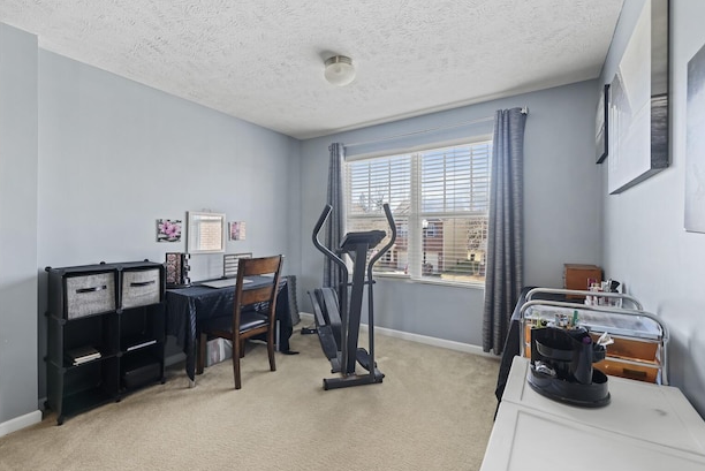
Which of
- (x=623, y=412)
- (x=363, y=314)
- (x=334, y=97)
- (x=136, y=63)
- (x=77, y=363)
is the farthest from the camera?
(x=363, y=314)

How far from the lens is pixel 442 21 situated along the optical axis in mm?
1981

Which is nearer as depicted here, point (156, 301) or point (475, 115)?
point (156, 301)

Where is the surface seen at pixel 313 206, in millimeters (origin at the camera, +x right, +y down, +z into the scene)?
(-528, -391, 4329)

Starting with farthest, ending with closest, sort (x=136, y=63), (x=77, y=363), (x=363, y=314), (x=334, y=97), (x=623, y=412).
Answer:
(x=363, y=314) → (x=334, y=97) → (x=136, y=63) → (x=77, y=363) → (x=623, y=412)

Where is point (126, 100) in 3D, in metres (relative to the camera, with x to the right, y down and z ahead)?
(-1.92, -1.14, 2.67)

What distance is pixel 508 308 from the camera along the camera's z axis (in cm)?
293

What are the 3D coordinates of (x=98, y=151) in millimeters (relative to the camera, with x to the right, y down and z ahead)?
(-2018, -667, 2499)

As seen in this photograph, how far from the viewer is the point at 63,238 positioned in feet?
7.59

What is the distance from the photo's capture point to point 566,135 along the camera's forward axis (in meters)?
2.79

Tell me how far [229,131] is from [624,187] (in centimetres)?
346

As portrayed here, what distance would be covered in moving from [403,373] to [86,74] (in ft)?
11.5

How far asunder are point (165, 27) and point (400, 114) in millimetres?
2303

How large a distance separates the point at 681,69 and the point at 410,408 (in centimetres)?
221

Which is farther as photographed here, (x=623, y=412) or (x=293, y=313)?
(x=293, y=313)

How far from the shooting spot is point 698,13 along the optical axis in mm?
993

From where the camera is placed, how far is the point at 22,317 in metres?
2.01

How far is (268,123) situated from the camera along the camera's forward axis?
3.83m

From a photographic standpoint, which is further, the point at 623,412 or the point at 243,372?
the point at 243,372

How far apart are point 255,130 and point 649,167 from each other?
11.9 feet

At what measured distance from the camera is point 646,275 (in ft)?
4.87

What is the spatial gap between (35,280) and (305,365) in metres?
2.07

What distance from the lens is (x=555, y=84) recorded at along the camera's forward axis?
2.80 metres
